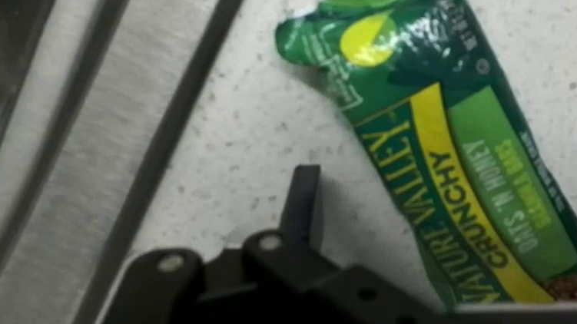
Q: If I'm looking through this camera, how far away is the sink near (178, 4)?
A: About 16.0 centimeters
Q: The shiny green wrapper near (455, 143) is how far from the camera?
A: About 13.1 centimeters
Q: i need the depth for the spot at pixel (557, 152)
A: About 15.2 centimeters
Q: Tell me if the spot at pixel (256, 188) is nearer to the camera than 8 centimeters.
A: No
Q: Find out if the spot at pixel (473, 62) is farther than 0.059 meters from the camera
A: Yes
